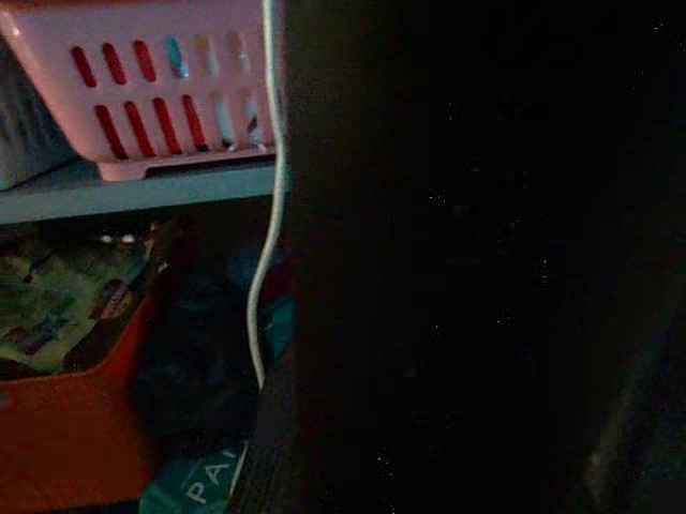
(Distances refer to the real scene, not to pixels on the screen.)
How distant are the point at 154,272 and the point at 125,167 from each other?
0.609ft

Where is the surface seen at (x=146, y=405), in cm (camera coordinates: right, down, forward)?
(-18.4, 14.4, 40.8)

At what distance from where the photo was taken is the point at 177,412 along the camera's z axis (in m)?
0.423

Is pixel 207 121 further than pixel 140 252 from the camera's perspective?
No

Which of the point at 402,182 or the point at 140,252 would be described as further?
the point at 140,252

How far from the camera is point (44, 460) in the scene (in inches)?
15.62

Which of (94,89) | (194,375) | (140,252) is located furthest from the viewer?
(140,252)

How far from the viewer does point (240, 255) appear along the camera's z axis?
61.4cm

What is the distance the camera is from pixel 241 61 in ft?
0.842

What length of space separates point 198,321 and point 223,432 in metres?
0.119

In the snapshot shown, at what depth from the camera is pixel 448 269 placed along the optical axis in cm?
4.5

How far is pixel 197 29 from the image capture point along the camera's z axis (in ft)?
0.797

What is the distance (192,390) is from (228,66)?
0.301 meters

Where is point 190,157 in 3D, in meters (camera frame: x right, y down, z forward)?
(-0.105, -0.066, 0.301)

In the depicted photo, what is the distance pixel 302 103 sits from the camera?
38 mm

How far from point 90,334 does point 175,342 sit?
96 millimetres

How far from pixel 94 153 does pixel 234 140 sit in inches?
3.78

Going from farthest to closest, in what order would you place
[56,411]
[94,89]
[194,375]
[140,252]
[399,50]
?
[140,252] > [194,375] > [56,411] > [94,89] > [399,50]

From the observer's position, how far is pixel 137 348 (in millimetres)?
405

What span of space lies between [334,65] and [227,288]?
47.9 centimetres

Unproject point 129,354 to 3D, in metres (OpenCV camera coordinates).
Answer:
(-0.192, 0.093, 0.391)

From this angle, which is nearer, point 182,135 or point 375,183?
point 375,183

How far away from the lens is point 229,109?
0.277 meters
